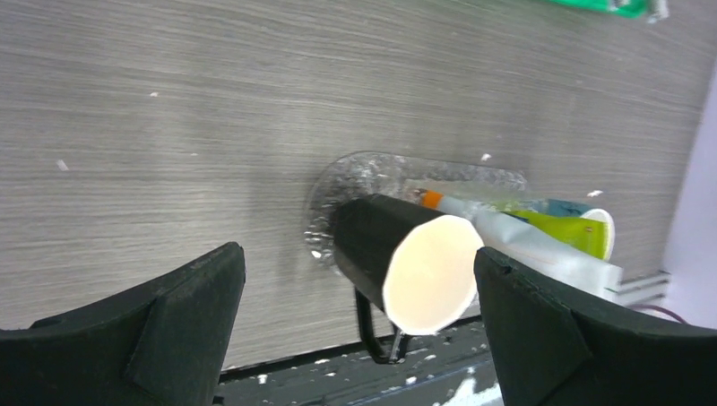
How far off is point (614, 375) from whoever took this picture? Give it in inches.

It's about 2.6 inches away.

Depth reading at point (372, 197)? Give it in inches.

Somewhere near 12.0 inches.

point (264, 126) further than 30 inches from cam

no

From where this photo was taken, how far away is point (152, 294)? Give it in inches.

Around 3.6 inches.

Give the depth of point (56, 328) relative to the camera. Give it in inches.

About 2.6 inches.

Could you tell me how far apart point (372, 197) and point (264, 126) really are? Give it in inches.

Looks like 3.9 inches.

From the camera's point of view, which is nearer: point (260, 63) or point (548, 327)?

Closer: point (548, 327)

